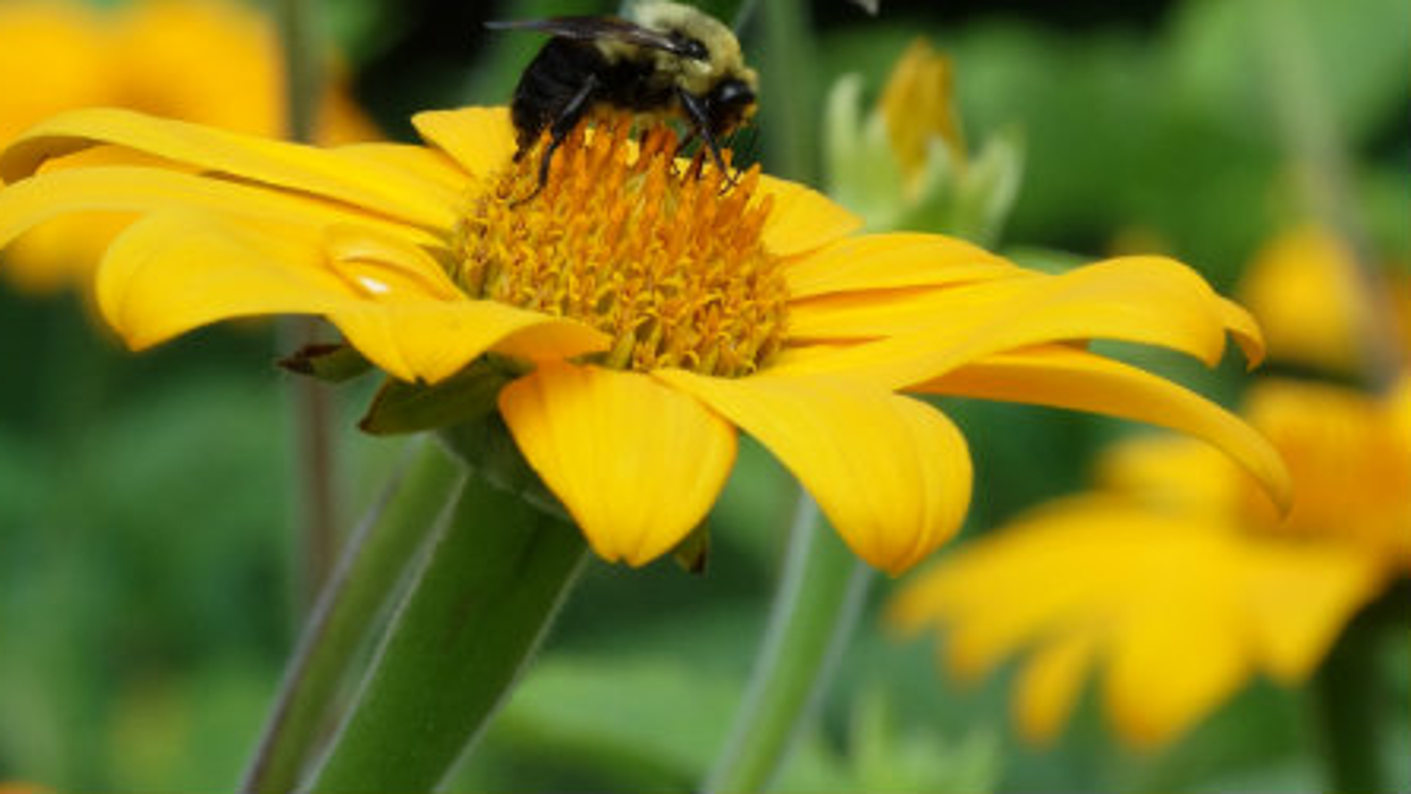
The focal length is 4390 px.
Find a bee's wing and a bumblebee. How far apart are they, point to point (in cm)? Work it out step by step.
Bee's wing: at (605, 33), depth ≈ 25.7 cm
Bumblebee: at (631, 77), depth ≈ 26.6 cm
Offset across the image ≈ 0.3 cm
Depth offset = 26.6 − 25.7 = 0.9 cm
Straight-line distance = √(offset across the image² + depth offset²) = √(0.3² + 0.9²) = 0.9 cm
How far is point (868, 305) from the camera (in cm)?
25.4
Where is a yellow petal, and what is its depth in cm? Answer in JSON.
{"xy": [147, 197], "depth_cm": 23.0}
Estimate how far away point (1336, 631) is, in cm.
35.2
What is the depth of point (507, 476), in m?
0.231
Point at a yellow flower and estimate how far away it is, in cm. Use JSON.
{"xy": [621, 308], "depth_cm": 24.7}
